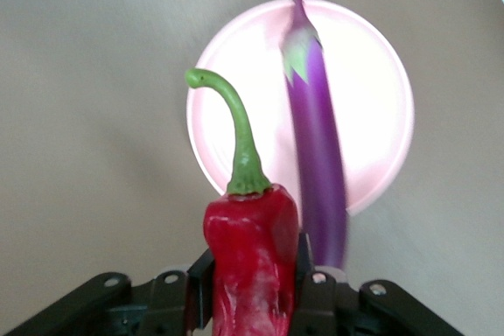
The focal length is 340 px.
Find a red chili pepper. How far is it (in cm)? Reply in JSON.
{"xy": [251, 225], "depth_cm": 12.1}
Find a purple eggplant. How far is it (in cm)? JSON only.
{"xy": [319, 159], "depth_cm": 27.0}
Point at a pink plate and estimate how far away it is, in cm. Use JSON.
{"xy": [368, 80], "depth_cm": 31.7}
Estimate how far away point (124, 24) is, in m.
0.297
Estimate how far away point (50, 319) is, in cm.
9.2
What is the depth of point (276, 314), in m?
0.117
